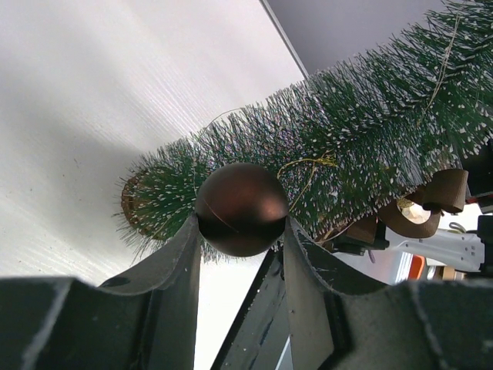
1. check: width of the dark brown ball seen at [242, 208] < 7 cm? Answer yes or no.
Yes
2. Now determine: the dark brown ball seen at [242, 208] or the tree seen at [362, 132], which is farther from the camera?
The tree
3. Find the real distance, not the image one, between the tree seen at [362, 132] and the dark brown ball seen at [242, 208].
~3.9 in
